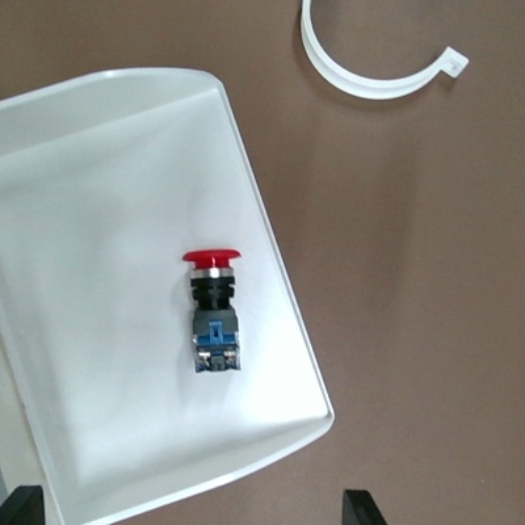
Question: Which way, right or left, is the wrong direction to pan the camera to centre the drawer at column 96, row 197?
Answer: Right.

Question: To set a sponge in the same half of the image as the part of the drawer at column 96, row 197, should the robot put it in the right or left half?
Answer: Left.

